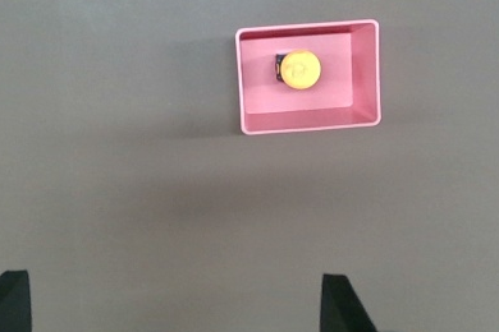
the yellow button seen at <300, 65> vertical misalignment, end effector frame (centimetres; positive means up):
6.2
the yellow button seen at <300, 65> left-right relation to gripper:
right
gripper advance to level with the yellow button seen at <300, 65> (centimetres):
33.2
